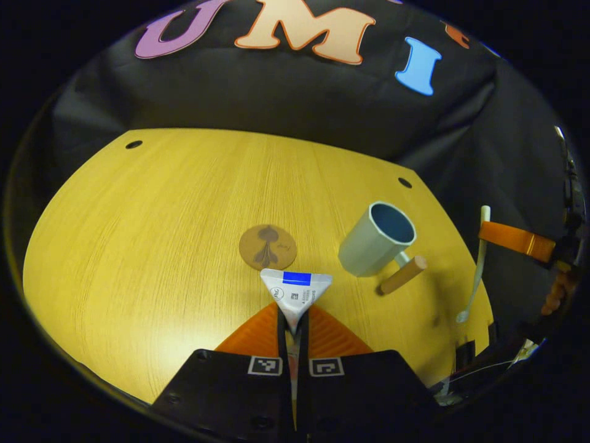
1. Compute the depth of the point at (279,142) in camera coordinates. [centimetres]
55.8 cm
2. I'd like the distance from the camera to the point at (284,298). [centimetres]
12.1 cm
3. Can you estimate how far the point at (284,298) is from the point at (227,280) in centimetres?
13.7 cm
4. What's the camera depth reading for the point at (227,280) in centimetres?
22.9 cm
5. What's the z-distance of the point at (198,149) from the camera in centimetres?
43.4 cm
6. Can you tell how far the point at (358,216) is from the camera in centimetres?
38.6 cm
